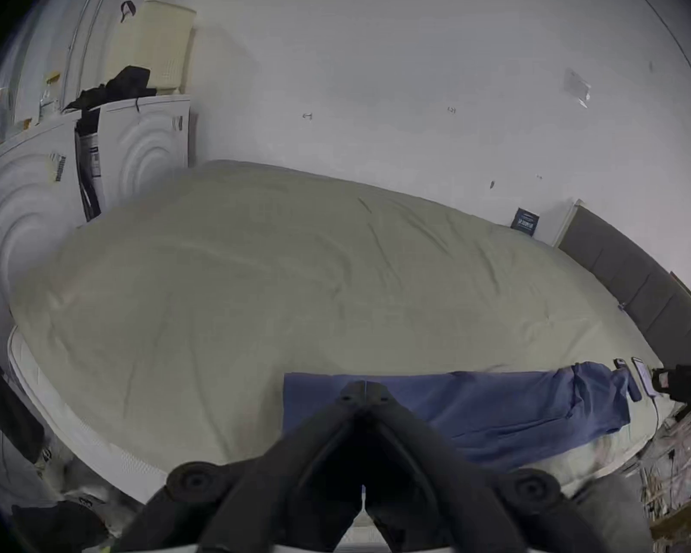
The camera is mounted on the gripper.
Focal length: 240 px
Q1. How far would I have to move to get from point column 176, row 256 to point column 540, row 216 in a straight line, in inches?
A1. approx. 65.4 inches

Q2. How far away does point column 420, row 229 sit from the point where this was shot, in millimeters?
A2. approx. 719 millimeters

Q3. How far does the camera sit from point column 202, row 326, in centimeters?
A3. approx. 29.8 centimeters

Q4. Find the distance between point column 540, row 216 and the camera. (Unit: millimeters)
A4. approx. 1111 millimeters

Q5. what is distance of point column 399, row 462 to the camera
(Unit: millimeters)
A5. approx. 63 millimeters

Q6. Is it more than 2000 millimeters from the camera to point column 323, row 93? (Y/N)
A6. N

